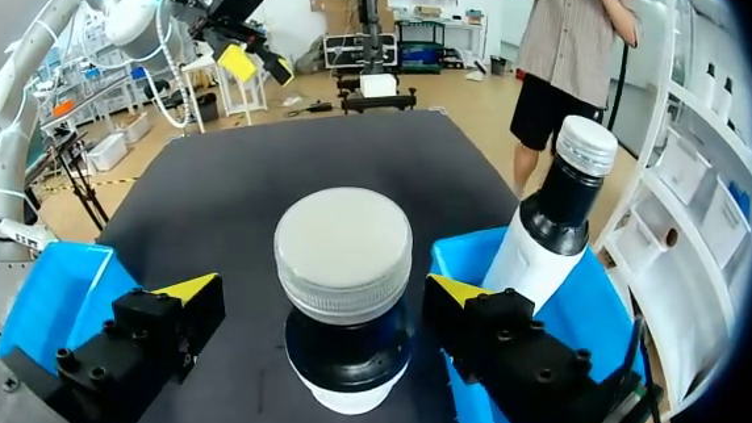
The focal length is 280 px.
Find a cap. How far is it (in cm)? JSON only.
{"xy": [343, 239], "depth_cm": 7.5}
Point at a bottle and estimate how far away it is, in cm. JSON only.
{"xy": [544, 242], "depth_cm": 13.3}
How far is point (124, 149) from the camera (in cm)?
227.9
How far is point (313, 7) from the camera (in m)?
3.38
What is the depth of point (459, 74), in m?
3.45
